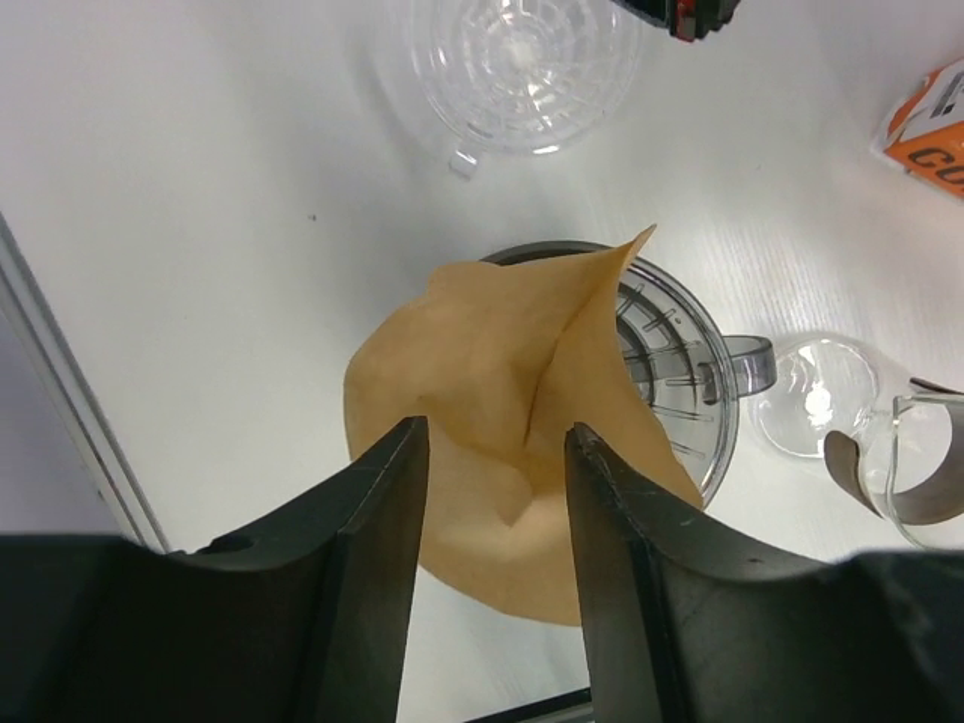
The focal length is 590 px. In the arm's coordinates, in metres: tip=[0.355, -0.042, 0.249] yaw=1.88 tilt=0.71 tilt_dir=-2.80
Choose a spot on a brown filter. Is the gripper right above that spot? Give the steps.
Brown filter: at (506, 354)
Where the gripper would land: (499, 395)
Offset right in the picture ≈ 0.003 m
Offset up in the picture ≈ 0.015 m
Picture right, in the arm's axes = (cos(yaw), sin(yaw)) = (cos(1.88), sin(1.88)) = (-0.304, 0.953)
Picture up, in the arm's axes = (-sin(yaw), cos(yaw)) = (-0.953, -0.304)
Move = offset right × picture right + offset up × picture up = 0.003 × (-0.304, 0.953) + 0.015 × (-0.953, -0.304) = (-0.015, -0.002) m
Target = tip + move = (0.355, -0.042) + (-0.015, -0.002) = (0.340, -0.044) m
Length of the move = √((-0.015)² + (-0.002)²) = 0.015 m
Lined up (within 0.02 m)? 0.015 < 0.02, so yes
